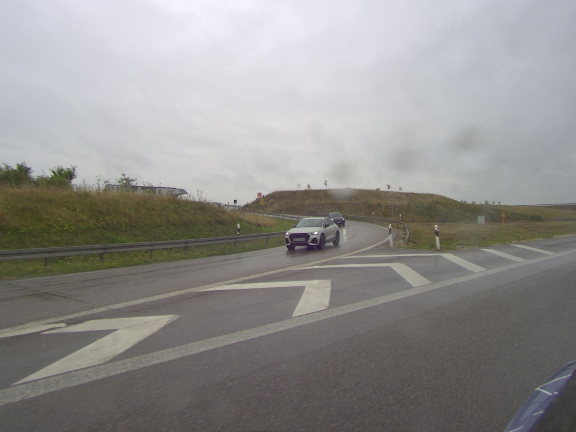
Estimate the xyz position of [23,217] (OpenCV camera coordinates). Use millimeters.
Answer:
(-11569, 89, 14828)

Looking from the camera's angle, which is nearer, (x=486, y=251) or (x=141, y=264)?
(x=141, y=264)

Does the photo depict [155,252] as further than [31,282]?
Yes

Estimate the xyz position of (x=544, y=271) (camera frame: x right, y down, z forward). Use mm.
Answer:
(6608, 1380, 9796)

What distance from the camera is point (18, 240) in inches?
534

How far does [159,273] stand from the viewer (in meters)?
9.51

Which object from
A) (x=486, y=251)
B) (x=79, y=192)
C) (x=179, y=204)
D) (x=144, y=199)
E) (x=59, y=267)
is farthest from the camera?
(x=179, y=204)

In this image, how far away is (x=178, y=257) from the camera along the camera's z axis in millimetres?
14863

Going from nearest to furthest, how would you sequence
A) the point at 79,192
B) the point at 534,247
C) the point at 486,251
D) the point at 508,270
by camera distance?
1. the point at 508,270
2. the point at 486,251
3. the point at 534,247
4. the point at 79,192

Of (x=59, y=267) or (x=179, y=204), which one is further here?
(x=179, y=204)

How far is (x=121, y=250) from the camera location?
13212mm

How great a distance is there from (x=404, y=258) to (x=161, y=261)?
8886mm

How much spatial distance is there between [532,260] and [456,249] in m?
3.17

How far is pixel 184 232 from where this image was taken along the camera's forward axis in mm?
21504

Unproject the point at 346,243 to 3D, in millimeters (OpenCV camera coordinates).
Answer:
(3113, 1422, 19667)

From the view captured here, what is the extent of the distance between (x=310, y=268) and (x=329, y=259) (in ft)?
7.61

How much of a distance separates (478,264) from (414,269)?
8.46 feet

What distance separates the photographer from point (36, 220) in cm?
1499

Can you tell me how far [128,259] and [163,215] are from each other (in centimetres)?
851

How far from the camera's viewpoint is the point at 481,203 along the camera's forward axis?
241 ft

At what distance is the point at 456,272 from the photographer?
9.32 metres

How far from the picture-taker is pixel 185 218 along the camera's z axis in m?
23.0

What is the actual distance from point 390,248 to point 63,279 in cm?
1191
